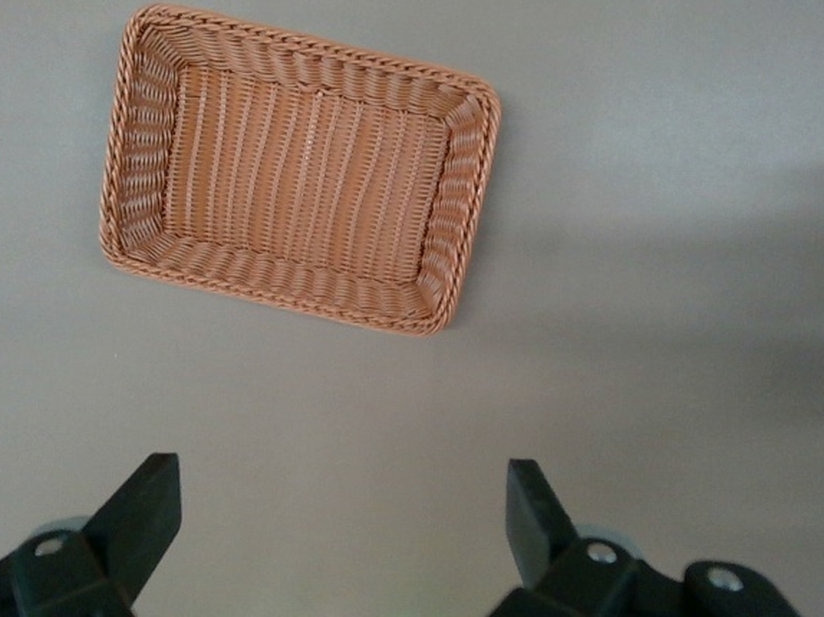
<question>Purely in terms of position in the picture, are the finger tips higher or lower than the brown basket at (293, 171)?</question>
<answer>lower</answer>
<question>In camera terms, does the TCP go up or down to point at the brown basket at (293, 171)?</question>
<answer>up</answer>
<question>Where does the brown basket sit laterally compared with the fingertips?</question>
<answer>left by 7.7 centimetres</answer>
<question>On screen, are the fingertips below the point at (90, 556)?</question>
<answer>no</answer>
